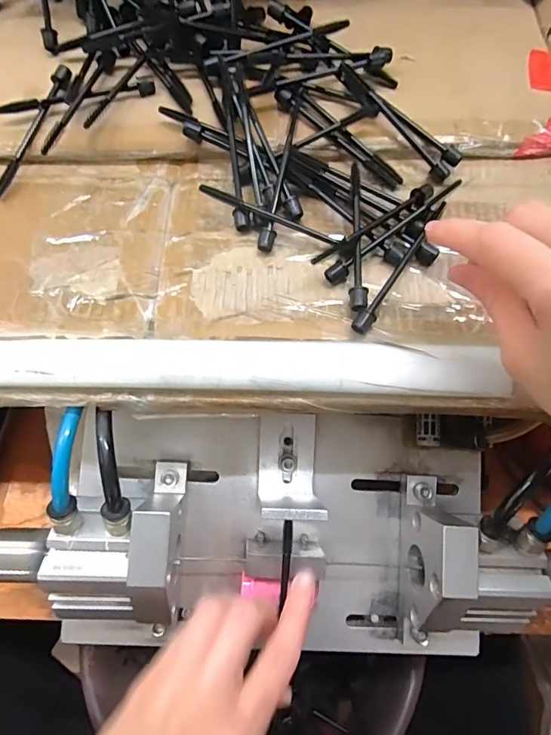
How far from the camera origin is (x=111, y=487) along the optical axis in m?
0.225

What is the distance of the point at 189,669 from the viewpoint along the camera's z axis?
19.6cm

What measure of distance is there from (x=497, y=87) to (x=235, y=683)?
0.398 meters

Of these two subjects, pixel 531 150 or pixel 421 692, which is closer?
pixel 531 150

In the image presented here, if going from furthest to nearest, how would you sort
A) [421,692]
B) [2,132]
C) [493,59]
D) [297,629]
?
[421,692] → [493,59] → [2,132] → [297,629]

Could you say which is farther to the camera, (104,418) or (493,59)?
(493,59)

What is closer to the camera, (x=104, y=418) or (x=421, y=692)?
(x=104, y=418)

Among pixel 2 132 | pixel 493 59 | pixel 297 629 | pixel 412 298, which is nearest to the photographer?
pixel 297 629

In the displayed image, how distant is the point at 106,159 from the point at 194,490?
0.747 feet

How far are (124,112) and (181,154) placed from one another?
0.049 meters

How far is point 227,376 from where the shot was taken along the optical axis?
222 millimetres

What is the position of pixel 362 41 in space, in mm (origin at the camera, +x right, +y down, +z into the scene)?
(62, -233, 312)

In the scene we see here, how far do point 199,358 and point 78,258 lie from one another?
0.350ft

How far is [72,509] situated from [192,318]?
0.391ft

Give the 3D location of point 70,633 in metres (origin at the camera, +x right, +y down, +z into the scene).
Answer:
(-0.132, 0.172, 0.282)

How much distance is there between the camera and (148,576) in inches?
8.82

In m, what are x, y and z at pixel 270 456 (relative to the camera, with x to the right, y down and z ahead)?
(-0.003, 0.060, 0.296)

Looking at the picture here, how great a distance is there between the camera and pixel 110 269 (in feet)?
0.848

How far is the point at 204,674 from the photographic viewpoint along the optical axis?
7.65 inches

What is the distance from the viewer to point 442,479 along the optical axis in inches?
12.08

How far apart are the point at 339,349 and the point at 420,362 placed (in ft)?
0.137

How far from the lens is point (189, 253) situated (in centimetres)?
26.3

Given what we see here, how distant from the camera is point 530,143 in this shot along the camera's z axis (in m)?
0.294
